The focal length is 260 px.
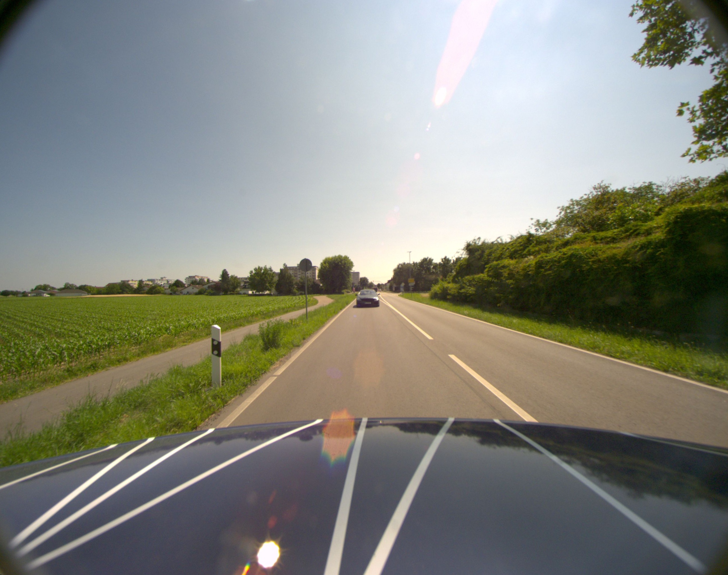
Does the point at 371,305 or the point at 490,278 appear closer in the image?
the point at 490,278

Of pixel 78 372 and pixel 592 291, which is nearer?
pixel 78 372

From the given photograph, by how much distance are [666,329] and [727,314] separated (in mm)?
1037

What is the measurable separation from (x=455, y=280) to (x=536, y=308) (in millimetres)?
14171

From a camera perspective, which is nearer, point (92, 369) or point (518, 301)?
point (92, 369)

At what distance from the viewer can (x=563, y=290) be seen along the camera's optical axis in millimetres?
10004

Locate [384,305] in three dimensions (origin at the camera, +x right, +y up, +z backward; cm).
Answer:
(167, -137, -2300)

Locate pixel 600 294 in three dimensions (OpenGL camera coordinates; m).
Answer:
(7.79, -0.15, -8.47)

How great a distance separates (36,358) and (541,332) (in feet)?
53.7

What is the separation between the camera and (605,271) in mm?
8095

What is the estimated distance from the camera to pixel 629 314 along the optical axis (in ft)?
25.0

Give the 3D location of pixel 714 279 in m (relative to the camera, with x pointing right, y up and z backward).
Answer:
(8.32, 0.25, -6.09)

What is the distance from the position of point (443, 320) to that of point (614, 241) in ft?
23.2

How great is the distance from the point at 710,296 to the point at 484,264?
45.1 ft

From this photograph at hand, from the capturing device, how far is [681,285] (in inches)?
254

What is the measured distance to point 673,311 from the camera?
21.4 ft

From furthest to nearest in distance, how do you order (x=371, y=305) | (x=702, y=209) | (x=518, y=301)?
(x=371, y=305) > (x=518, y=301) > (x=702, y=209)

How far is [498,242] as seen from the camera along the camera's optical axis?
2339 centimetres

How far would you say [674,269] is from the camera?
21.5 feet

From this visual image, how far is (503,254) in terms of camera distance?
17.4 metres

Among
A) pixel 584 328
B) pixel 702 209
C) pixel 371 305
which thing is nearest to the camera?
pixel 702 209

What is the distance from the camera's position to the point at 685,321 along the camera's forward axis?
647 cm

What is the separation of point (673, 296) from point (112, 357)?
16773 mm
